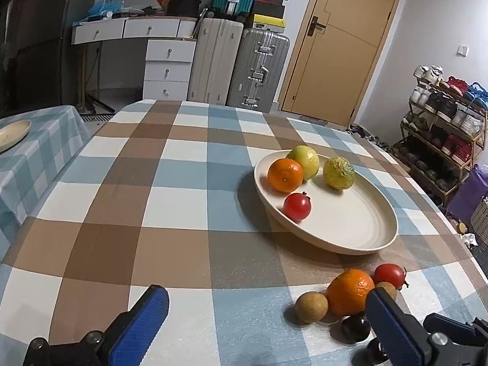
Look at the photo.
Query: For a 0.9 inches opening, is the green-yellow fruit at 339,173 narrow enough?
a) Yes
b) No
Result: b
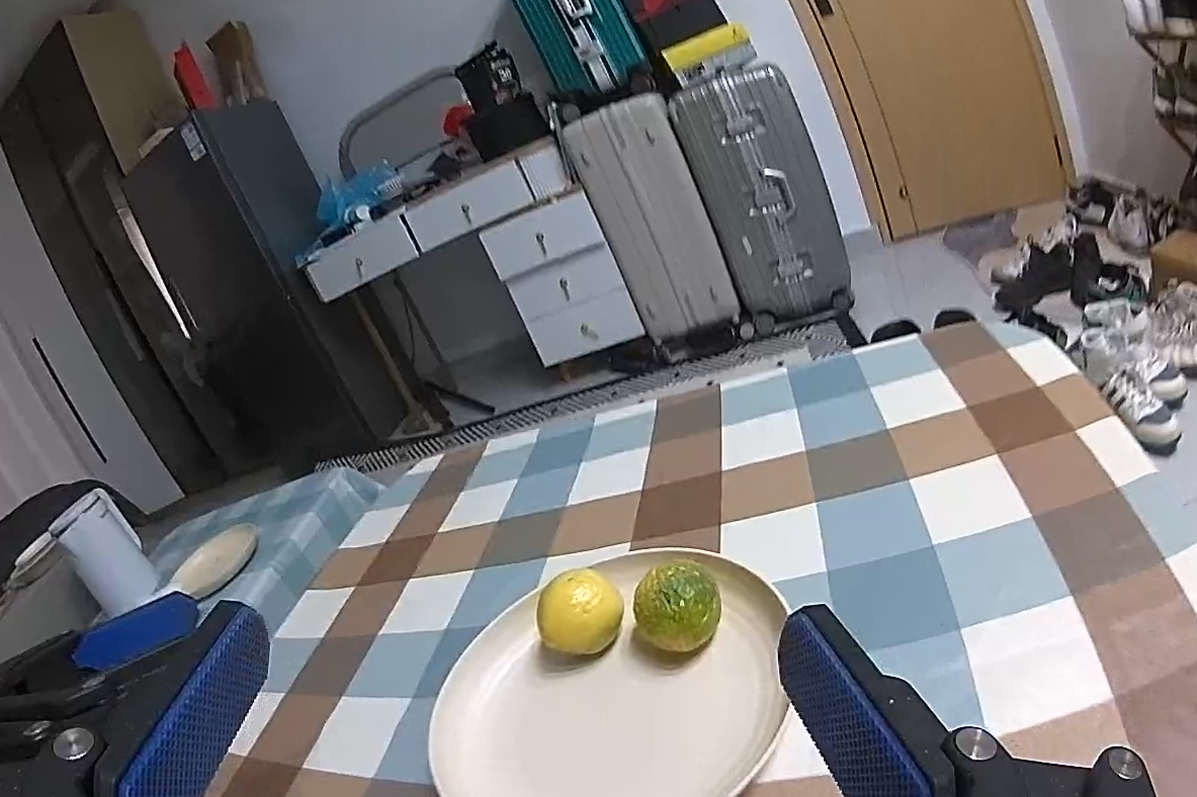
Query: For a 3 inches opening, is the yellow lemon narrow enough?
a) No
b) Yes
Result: b
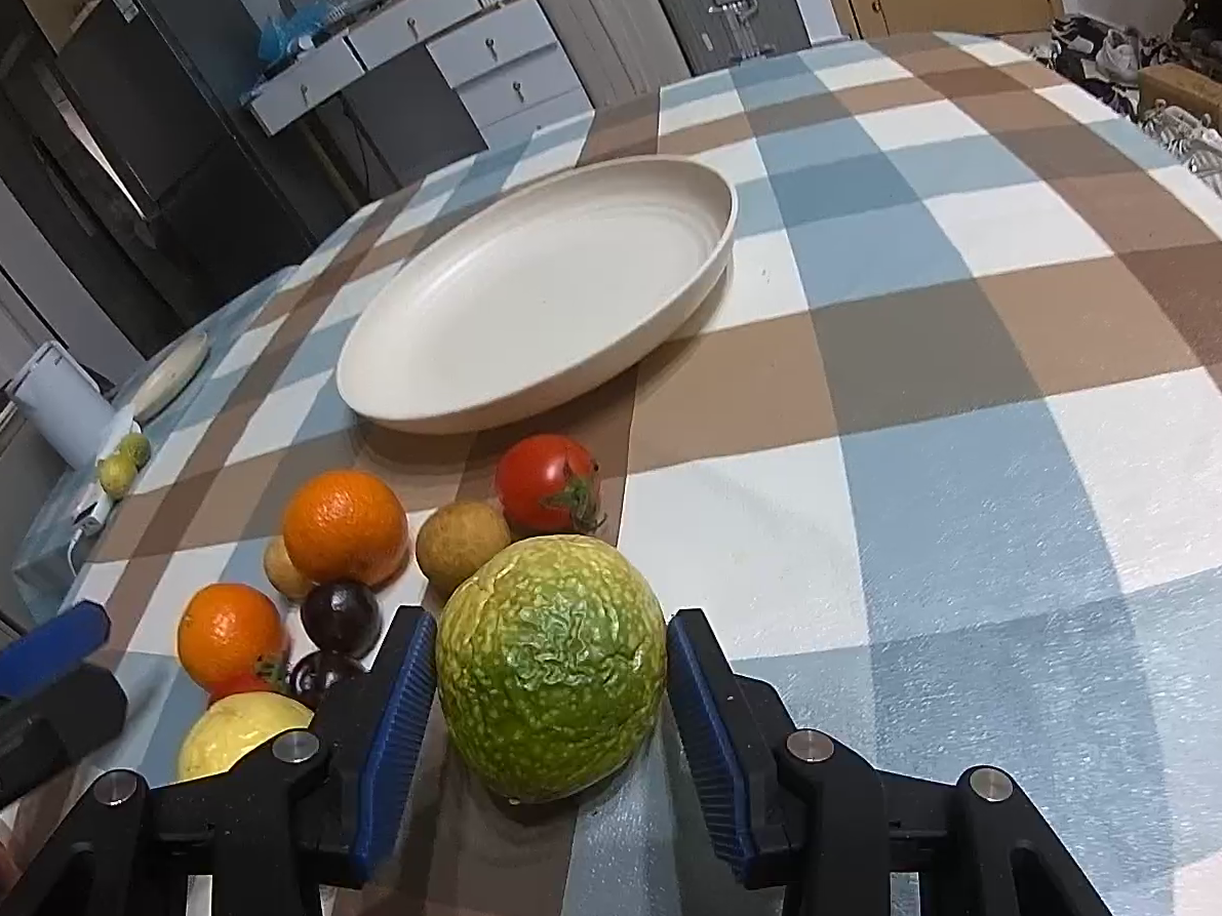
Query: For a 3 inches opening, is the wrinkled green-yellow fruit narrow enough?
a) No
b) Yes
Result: b
